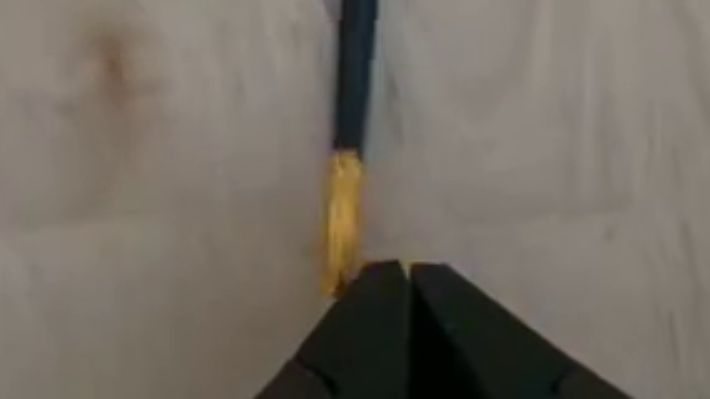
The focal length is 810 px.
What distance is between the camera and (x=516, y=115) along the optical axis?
10.8cm

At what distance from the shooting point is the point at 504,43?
0.358 feet

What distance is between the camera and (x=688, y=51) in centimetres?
11.0

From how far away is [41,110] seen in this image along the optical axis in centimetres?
10.5

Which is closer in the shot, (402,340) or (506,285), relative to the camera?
(402,340)

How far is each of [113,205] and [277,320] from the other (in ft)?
0.09

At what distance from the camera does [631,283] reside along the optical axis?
0.351 ft

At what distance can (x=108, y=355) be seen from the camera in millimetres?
103

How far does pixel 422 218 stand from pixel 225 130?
0.03 m

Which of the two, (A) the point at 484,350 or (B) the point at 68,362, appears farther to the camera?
(B) the point at 68,362

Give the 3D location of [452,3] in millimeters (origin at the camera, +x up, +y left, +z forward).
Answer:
(27, -13, 109)

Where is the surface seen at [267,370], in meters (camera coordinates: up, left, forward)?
(-0.022, 0.011, 0.104)

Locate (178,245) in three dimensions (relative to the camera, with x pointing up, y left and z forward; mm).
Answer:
(-6, 23, 105)

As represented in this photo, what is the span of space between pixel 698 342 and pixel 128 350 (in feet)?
0.24

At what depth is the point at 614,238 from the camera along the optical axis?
108 millimetres

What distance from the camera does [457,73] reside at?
108 mm

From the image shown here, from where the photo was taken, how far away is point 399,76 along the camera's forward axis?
0.354 feet

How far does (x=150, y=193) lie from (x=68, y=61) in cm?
2.1

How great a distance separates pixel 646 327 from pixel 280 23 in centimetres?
6.2

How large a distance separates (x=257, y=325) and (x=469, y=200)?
0.104 feet
